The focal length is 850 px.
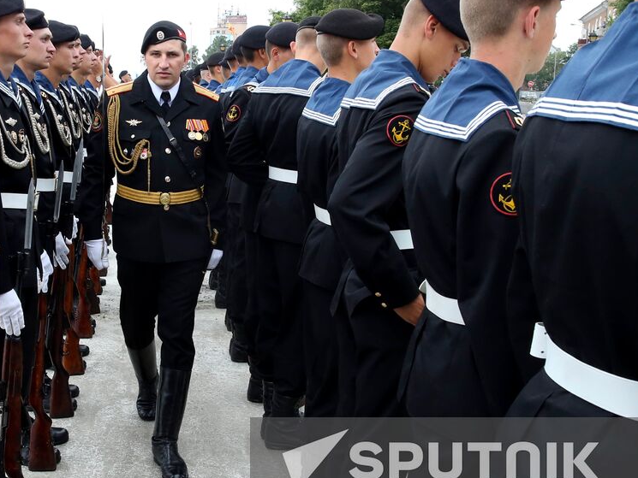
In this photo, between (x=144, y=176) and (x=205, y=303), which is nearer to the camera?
(x=144, y=176)

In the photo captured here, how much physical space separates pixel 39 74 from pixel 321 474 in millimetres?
4350

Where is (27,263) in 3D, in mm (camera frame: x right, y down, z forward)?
(-1368, 119, 3869)

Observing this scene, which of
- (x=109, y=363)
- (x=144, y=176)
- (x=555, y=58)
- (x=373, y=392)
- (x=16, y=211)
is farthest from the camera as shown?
(x=555, y=58)

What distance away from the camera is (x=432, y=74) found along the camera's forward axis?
360 centimetres

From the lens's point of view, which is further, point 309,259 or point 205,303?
point 205,303

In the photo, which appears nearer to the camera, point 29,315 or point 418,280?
point 418,280

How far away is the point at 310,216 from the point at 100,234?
61.9 inches

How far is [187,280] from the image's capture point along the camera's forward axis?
182 inches

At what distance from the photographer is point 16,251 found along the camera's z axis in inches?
155

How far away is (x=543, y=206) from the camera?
1.72m

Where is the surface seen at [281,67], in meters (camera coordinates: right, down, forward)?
(-0.24, -1.11, 5.45)

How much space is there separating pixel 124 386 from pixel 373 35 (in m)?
2.90

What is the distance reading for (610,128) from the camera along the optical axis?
1616mm

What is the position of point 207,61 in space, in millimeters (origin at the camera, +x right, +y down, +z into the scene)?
(-2180, -3483, 16419)

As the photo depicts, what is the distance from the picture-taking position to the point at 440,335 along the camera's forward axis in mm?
2606

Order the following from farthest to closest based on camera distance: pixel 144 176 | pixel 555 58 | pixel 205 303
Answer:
pixel 555 58 > pixel 205 303 > pixel 144 176

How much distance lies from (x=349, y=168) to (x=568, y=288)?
162 cm

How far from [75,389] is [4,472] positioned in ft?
5.58

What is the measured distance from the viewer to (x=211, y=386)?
5938 mm

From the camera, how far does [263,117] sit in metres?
5.23

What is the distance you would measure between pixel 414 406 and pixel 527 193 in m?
1.05

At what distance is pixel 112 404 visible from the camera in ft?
17.7
